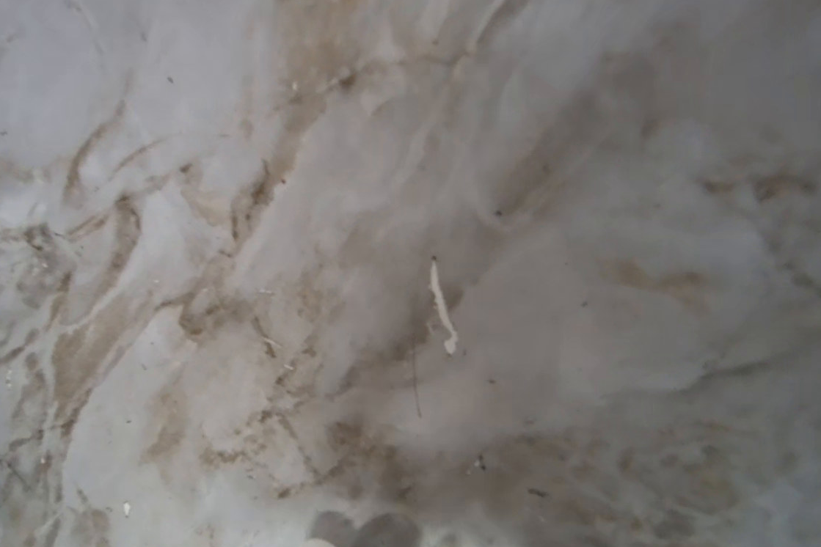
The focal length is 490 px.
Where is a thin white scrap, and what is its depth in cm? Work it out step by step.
Location: (442, 309)
Edges: (431, 260), (453, 352)
Span in the image = sqrt((453 - 431)^2 + (352 - 260)^2) = 95 px
Actual span: about 1.9 cm
Distance from the camera = focal length * actual span / span in the image = 490 * 1.9 / 95 = 9.8 cm
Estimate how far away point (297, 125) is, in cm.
11.4
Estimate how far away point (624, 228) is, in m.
0.09
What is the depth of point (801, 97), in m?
0.08
